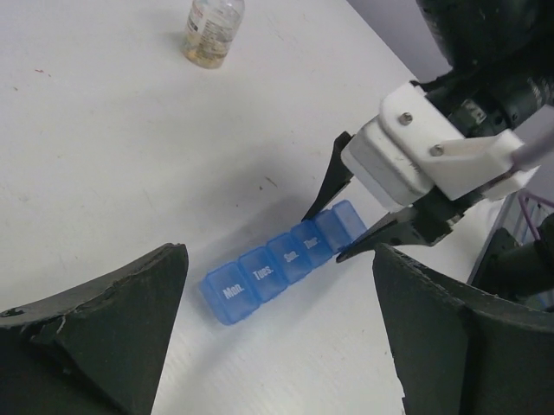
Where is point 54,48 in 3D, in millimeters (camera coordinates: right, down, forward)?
(-195, -142, 293)

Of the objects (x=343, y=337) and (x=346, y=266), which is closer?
(x=343, y=337)

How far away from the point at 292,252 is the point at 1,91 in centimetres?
25.2

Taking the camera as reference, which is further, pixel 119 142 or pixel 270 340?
pixel 119 142

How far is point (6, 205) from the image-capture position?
217mm

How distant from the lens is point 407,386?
0.107 metres

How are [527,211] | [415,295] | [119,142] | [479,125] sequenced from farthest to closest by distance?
[527,211], [119,142], [479,125], [415,295]

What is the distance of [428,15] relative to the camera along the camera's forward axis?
185mm

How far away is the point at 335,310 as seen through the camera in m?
0.301

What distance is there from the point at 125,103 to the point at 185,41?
11.1cm

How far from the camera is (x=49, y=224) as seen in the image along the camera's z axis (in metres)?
0.224

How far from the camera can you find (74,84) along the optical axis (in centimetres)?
28.5

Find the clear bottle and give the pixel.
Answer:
(210, 30)

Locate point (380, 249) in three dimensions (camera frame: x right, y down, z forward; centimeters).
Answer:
(4.2, 1.6, 13.8)

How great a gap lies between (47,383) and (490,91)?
0.249 meters

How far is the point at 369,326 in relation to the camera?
31.1cm

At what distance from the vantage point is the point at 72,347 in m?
0.070

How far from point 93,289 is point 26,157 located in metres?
0.202
